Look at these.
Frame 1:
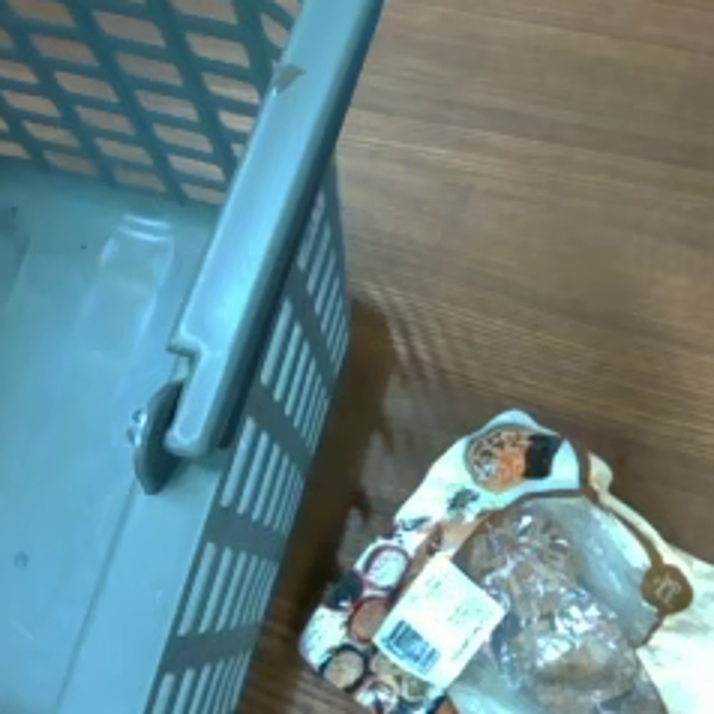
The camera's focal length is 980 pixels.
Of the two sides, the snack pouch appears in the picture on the right.
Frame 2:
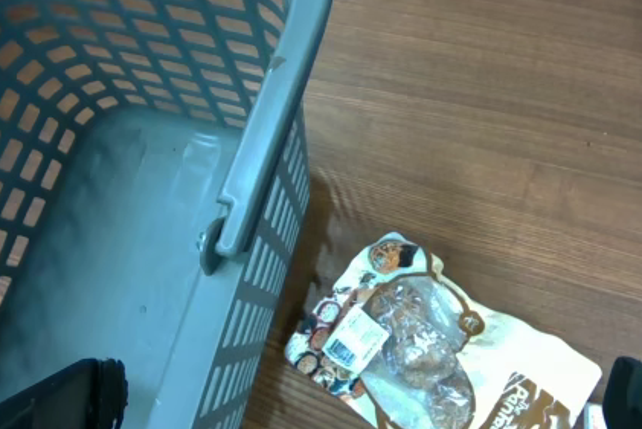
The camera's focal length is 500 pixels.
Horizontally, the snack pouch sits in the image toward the right.
